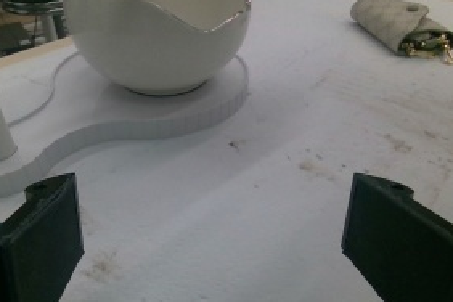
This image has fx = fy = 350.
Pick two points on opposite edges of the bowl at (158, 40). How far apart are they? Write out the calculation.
True size ≈ 11.4 cm
Edge pixels: (76, 45), (240, 45)
Size in the image = 240 - 76 = 164 px
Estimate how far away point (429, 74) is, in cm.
32.5
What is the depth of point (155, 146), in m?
0.242
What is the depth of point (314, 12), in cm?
46.2
